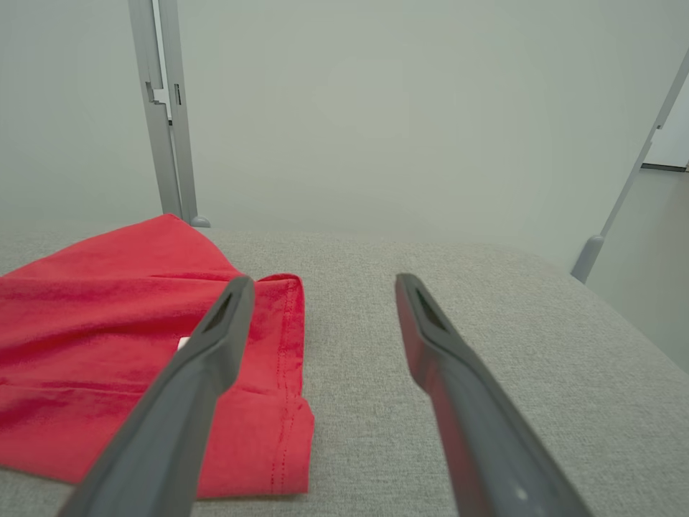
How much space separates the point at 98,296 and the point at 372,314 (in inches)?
8.23

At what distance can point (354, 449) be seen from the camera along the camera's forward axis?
0.20m

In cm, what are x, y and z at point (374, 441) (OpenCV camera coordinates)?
(1.7, 10.8, 21.0)

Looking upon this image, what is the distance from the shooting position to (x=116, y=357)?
0.633 feet

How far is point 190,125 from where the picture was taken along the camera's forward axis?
65.1cm

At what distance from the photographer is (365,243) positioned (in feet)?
1.43

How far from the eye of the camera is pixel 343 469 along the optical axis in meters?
0.19

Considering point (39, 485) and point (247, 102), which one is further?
point (247, 102)

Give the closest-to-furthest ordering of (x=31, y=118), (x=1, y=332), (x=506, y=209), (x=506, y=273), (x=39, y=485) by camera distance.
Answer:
(x=39, y=485) < (x=1, y=332) < (x=506, y=273) < (x=31, y=118) < (x=506, y=209)

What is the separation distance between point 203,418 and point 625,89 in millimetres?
963

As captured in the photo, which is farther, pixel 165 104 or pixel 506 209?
pixel 506 209

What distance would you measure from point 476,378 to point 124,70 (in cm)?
75.7

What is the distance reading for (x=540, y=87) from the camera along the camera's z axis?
70.9cm

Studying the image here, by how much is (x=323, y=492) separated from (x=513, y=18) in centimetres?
77.9

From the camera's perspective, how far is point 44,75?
0.57m

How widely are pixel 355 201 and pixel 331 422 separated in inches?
23.65

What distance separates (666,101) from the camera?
755 mm

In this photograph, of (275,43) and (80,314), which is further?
(275,43)

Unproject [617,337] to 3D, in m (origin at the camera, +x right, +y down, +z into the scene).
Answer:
(0.251, 0.073, 0.345)

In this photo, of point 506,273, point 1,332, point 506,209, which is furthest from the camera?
point 506,209

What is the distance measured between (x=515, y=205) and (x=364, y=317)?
66.4cm

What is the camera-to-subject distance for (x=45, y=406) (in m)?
0.17

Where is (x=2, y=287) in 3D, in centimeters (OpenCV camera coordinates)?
(-21.1, 1.8, 19.3)
